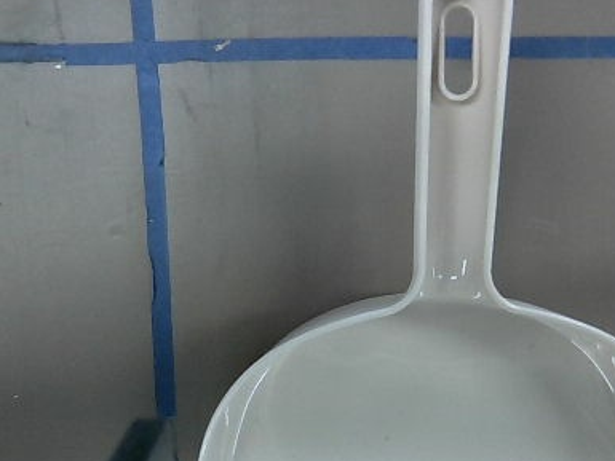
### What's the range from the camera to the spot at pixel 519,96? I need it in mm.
Its depth is about 336 millimetres.

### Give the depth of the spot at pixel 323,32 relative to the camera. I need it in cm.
Estimated at 34 centimetres.

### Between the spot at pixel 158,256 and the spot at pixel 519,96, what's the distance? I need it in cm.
~18 centimetres

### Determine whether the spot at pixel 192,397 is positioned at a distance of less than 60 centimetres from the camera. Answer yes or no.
Yes.

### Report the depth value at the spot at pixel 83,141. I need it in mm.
355 millimetres, roughly.

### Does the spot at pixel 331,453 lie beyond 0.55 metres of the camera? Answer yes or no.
No.

